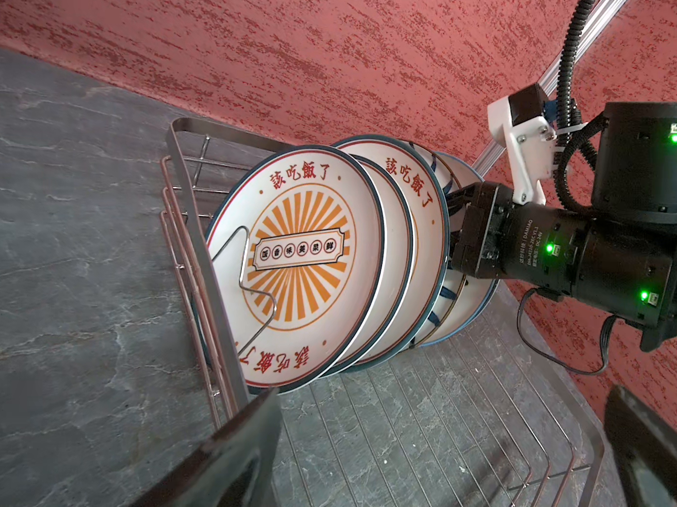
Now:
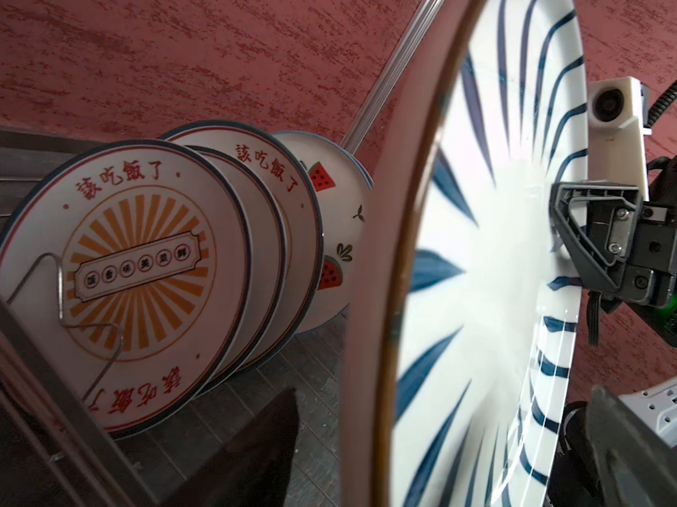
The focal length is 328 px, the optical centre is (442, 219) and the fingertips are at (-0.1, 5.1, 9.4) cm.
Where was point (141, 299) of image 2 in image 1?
[294, 278]
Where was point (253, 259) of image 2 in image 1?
[384, 263]
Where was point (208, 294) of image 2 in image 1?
[343, 287]
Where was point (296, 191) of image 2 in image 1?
[430, 207]
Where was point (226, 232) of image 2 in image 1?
[366, 234]
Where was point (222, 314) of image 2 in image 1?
[350, 308]
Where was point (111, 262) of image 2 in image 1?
[280, 242]
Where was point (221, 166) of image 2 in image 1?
[373, 175]
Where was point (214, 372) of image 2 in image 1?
[335, 360]
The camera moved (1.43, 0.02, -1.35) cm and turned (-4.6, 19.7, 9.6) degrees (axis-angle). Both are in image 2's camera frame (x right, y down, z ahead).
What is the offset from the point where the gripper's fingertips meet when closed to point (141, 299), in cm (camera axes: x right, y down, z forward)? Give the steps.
In image 1: (294, 278)
Lens distortion: small
Corrected for the turn = (294, 278) rotated by (4.6, -19.7, -9.6) degrees = (145, 303)
Parallax in x = 145 − 141 = 4 px, too small to triangulate
Depth ≈ 22.1 cm
Right of the camera ≈ -20.4 cm
Down from the camera ≈ 5.0 cm
Offset = (right, down, depth) − fingertips = (-20.4, 5.0, 22.1) − (-0.1, 5.1, 9.4) = (-20.3, -0.1, 12.7) cm
If I closed now, would that point be between the fingertips? no
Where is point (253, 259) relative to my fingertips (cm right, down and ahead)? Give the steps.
In image 1: (384, 263)
Lens distortion: small
Corrected for the turn = (384, 263) rotated by (4.6, -19.7, -9.6) degrees = (264, 261)
Parallax in x = 264 − 253 = 11 px
Pixels from centre = 264 − 442 = -178 px
Depth = (focal length × move right − pixels from centre × move ahead) ÷ parallax = (328 × 1.43 − (-178) × (-1.35)) ÷ 11 = (469.04 − 240.3) ÷ 11 = 228.74 ÷ 11 = 20.8 cm
Right of the camera ≈ -12.1 cm
Down from the camera ≈ 2.4 cm
Offset = (right, down, depth) − fingertips = (-12.1, 2.4, 20.8) − (-0.1, 5.1, 9.4) = (-12.0, -2.7, 11.4) cm
If I closed now, would that point be between the fingertips? no
